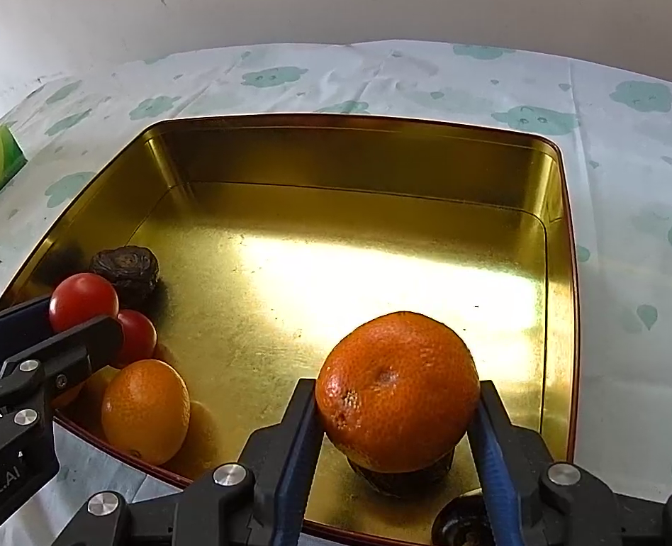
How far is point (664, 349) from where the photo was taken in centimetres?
14.9

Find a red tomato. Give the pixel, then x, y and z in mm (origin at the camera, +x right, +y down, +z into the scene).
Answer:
(81,301), at (-102, 10, 153)

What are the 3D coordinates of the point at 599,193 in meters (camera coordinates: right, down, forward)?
(0.153, -0.048, 0.220)

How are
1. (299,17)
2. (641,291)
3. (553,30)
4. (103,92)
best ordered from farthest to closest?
(299,17)
(103,92)
(553,30)
(641,291)

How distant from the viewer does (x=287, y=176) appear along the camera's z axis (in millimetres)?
252

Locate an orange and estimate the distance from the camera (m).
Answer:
(145, 409), 0.141 m

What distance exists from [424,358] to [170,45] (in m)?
0.759

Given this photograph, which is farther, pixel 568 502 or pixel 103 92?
pixel 103 92

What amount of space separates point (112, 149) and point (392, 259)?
0.292m

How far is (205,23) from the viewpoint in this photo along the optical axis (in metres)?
0.595

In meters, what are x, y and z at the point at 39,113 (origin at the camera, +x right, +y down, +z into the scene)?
(-0.446, -0.231, 0.504)

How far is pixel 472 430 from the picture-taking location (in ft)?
0.331

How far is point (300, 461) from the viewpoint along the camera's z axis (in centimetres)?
8.7

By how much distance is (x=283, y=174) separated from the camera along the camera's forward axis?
0.252 meters

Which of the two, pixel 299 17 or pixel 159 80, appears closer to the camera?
pixel 159 80

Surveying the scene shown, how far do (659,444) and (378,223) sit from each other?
0.170m

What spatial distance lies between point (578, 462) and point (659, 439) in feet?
0.122

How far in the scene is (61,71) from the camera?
2.580 ft

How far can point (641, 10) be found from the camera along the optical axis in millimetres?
347

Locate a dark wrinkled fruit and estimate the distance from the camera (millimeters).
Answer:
(126, 269), 199 millimeters

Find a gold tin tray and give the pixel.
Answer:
(367, 167)
